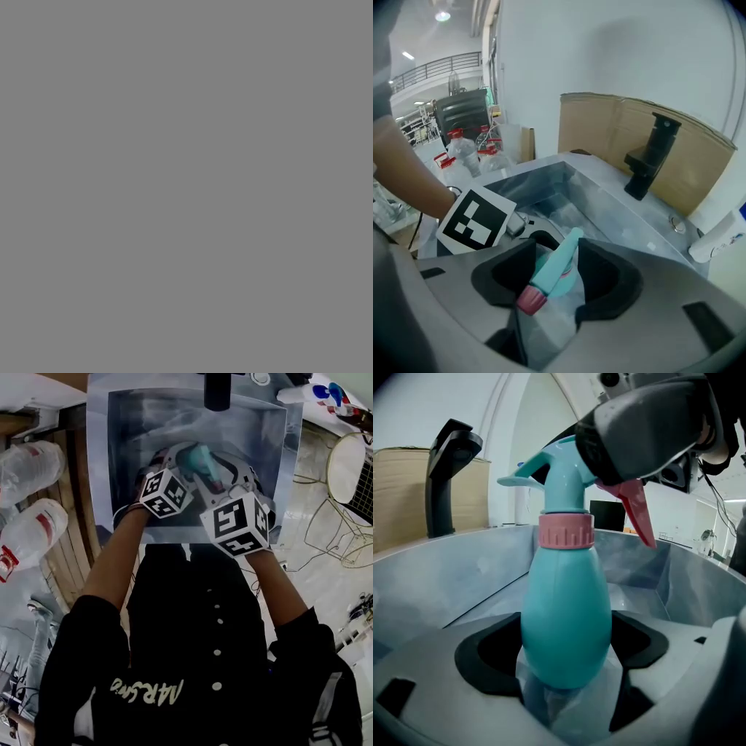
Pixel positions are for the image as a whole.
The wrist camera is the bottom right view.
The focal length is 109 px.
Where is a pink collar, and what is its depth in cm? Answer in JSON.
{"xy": [565, 531], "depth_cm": 6.7}
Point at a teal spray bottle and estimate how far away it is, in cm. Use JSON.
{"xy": [565, 620], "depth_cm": 6.7}
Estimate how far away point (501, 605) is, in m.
0.191
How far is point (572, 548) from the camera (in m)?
0.069
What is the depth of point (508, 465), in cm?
30.1
